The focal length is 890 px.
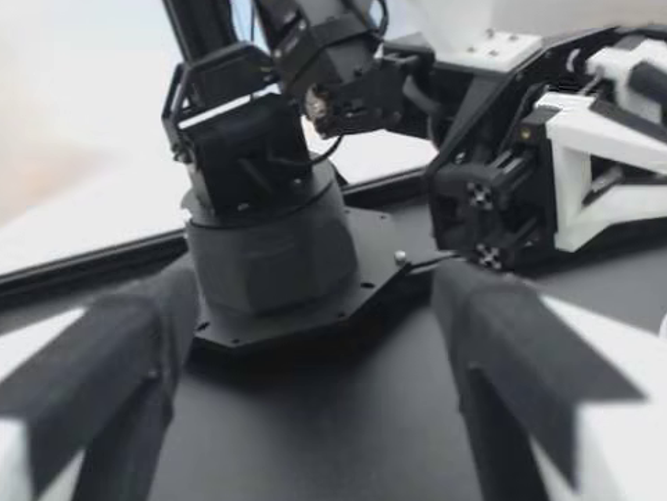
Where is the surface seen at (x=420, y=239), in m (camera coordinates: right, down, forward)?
(0.073, -0.009, 0.749)

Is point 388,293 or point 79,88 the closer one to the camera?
point 388,293

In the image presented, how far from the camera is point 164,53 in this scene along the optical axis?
31.45 inches

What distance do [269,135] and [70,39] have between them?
0.903ft

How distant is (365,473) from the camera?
51.1 cm

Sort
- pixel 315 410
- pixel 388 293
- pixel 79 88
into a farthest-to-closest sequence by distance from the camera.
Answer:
pixel 79 88 > pixel 388 293 > pixel 315 410

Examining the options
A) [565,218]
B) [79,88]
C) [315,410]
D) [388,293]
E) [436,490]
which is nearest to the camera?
[565,218]

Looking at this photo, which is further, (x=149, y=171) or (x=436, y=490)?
(x=149, y=171)

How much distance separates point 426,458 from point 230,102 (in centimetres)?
26.6

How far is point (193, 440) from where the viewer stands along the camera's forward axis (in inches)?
22.44

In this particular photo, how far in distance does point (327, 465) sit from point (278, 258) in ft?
0.551

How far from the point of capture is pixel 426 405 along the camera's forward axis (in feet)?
1.825

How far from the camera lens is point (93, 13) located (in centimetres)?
76.9

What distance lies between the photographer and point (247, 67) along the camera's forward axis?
0.583m

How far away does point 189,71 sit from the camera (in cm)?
56.9

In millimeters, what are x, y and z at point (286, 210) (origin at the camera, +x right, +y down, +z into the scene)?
(-33, -28, 624)

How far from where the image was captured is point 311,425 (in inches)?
22.03

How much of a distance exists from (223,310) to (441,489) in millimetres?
245

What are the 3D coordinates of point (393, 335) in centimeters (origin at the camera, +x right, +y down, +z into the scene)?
(4.3, 6.1, 63.4)

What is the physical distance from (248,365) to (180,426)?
0.073 meters

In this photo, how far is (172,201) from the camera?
860mm

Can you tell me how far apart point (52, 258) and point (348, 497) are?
0.470m

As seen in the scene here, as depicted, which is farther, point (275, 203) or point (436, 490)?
point (275, 203)
